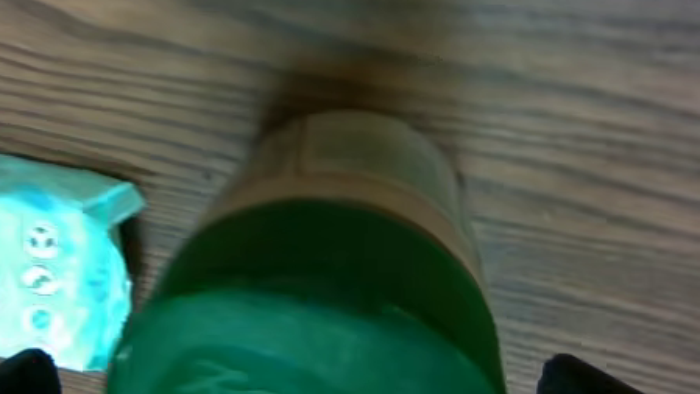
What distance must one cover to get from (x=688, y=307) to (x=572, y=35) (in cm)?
9.1

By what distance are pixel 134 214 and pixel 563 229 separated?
0.134 meters

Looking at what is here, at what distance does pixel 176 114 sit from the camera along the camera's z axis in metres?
0.147

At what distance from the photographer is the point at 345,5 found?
0.429 feet

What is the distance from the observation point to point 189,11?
134mm

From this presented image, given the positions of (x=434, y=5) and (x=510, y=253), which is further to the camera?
(x=510, y=253)

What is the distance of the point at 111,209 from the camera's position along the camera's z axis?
5.81 inches

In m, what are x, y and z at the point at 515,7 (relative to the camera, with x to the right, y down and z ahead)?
(0.040, -0.047, 0.128)

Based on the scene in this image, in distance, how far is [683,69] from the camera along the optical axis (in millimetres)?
131

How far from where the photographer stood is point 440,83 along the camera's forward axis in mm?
137

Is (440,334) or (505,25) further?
(505,25)

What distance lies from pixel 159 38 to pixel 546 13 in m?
0.102

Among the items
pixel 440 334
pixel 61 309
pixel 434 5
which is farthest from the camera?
pixel 61 309

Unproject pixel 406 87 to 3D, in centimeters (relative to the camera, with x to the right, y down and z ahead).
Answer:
(1.5, -3.0, 13.9)

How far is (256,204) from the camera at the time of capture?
87 millimetres

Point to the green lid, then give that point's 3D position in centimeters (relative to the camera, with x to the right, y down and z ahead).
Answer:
[307, 335], at (-0.6, 1.8, 6.7)

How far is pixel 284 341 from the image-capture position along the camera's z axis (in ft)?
0.220

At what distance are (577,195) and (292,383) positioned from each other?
11.0 centimetres
